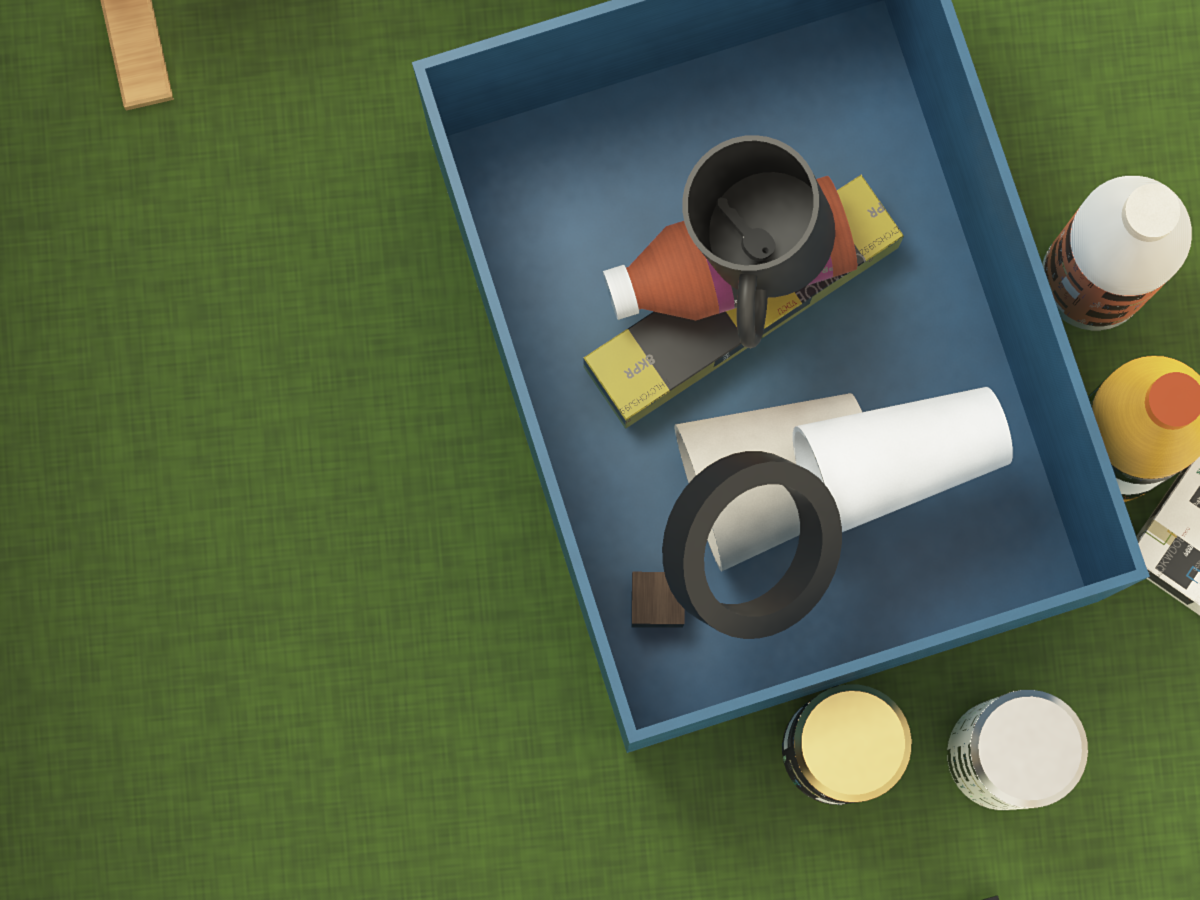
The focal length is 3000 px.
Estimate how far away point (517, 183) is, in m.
1.845
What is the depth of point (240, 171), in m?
1.849
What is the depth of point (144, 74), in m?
1.844
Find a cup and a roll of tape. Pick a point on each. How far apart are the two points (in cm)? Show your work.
Cup: pixel (904, 451), depth ≈ 168.3 cm
Roll of tape: pixel (803, 569), depth ≈ 168.1 cm
Difference in the image plane ≈ 8.7 cm
Depth difference = 168.3 - 168.1 = 0.2 cm
Total distance = √(difference in the image plane² + depth difference²) = √(8.7² + 0.2²) = 8.7 cm
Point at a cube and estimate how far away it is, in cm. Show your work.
Position in the image: (654, 602)
Edge pixels: (658, 572), (658, 627)
Size in pixels = 627 - 572 = 55 px
Physical size ≈ 3.3 cm
Distance = focal length × physical size / size in pixels = 3000 × 3.3 / 55 = 180.0 cm
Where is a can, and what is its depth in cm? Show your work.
Position in the image: (1018, 751)
Edge pixels: (1006, 694), (1028, 807)
Size in pixels = √((1028 - 1006)² + (807 - 694)²) = 115 px
Physical size ≈ 6.5 cm
Distance = focal length × physical size / size in pixels = 3000 × 6.5 / 115 = 169.6 cm
